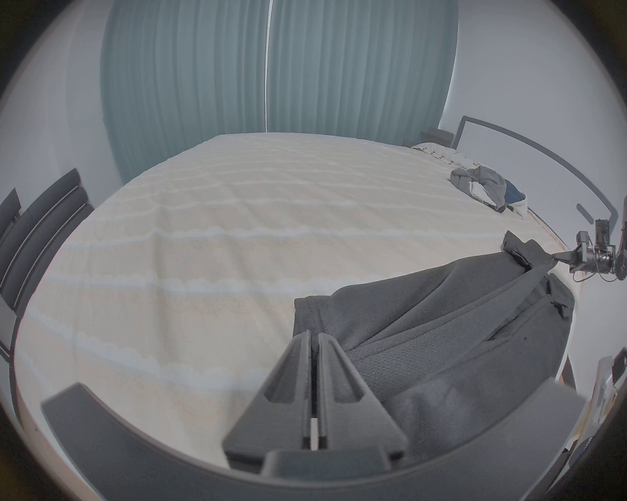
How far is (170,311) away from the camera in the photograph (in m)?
0.113

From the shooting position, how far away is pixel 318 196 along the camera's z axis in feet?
0.908

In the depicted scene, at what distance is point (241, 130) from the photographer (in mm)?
1208

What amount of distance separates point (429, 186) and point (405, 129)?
151.8cm

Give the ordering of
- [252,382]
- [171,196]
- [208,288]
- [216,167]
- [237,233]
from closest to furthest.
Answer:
[252,382] → [208,288] → [237,233] → [171,196] → [216,167]

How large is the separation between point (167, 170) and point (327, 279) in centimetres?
57.3

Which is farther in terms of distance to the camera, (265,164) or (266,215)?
(265,164)

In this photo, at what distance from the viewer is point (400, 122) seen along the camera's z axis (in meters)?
1.300

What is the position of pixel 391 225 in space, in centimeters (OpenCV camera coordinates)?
(11.7, -3.6, 23.6)

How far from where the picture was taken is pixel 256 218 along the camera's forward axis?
0.218 meters

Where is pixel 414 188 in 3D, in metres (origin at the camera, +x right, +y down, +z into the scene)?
(0.258, -0.157, 0.375)

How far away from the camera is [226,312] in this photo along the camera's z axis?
12.3cm

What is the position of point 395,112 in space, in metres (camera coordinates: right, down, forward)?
(0.782, -1.311, 1.220)

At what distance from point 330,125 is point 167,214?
154.1 cm

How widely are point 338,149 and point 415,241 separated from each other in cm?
54.4

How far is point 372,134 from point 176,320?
6.057ft

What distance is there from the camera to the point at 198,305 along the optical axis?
0.123 m

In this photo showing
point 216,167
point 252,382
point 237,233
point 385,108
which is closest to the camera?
point 252,382

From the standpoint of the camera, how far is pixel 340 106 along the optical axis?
116.4 cm

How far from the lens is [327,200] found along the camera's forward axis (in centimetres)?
27.1

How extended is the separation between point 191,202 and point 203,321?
0.220 meters

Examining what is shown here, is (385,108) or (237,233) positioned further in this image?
(385,108)

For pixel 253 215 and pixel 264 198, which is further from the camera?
pixel 264 198
